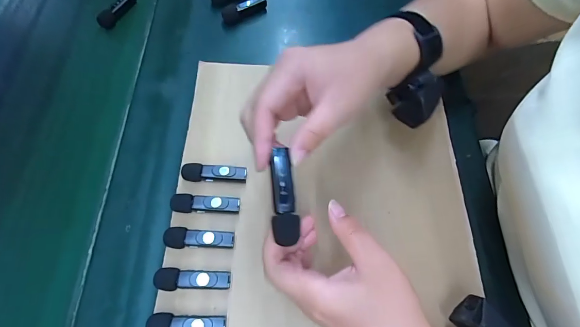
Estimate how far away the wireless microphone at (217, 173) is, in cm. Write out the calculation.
Edge pixels: (180, 172), (246, 172)
Physical size parallel to the image plane: about 6.8 cm
Size in pixels = 246 - 180 = 66 px
Focal length: about 320 px
Distance from the camera = focal length * physical size / size in pixels = 320 * 6.8 / 66 = 33.0 cm
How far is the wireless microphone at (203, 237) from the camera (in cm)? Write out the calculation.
Edge pixels: (162, 238), (234, 238)
Physical size parallel to the image plane: about 6.8 cm
Size in pixels = 234 - 162 = 72 px
Distance from the camera = focal length * physical size / size in pixels = 320 * 6.8 / 72 = 30.2 cm
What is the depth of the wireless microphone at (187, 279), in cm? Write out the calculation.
Edge pixels: (152, 279), (230, 279)
Physical size parallel to the image plane: about 6.9 cm
Size in pixels = 230 - 152 = 78 px
Distance from the camera = focal length * physical size / size in pixels = 320 * 6.9 / 78 = 28.3 cm
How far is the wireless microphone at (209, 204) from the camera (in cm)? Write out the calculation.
Edge pixels: (170, 203), (240, 203)
Physical size parallel to the image plane: about 6.9 cm
Size in pixels = 240 - 170 = 70 px
Distance from the camera = focal length * physical size / size in pixels = 320 * 6.9 / 70 = 31.5 cm
